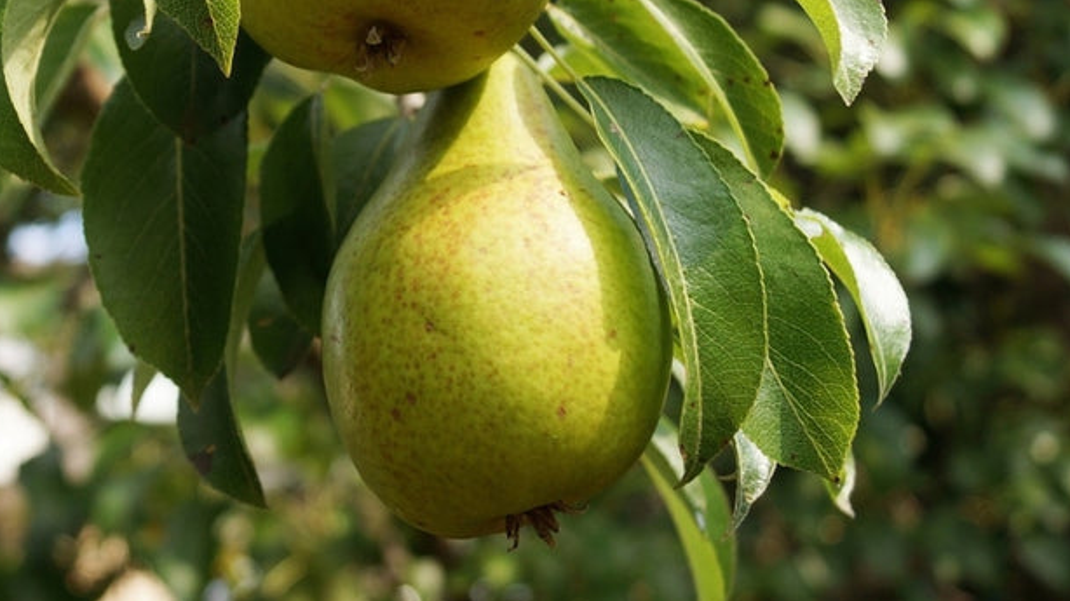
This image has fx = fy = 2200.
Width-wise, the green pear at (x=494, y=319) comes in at 2.7 in.
